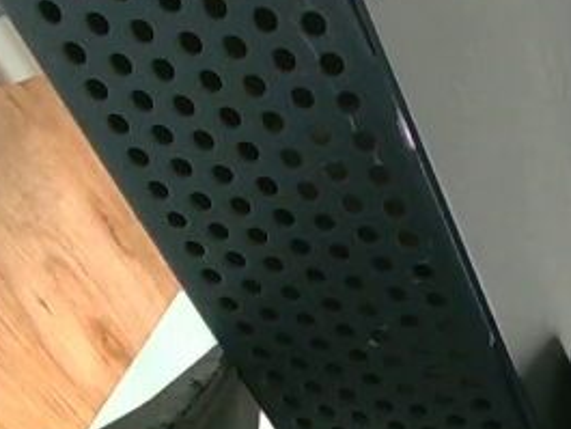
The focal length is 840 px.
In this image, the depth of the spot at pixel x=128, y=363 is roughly 503mm.
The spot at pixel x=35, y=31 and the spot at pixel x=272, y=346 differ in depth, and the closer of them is the spot at pixel x=35, y=31.
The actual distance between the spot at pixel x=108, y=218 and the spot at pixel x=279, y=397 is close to 394mm.
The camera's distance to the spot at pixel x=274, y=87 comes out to 99mm.
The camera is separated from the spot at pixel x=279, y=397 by 132mm.
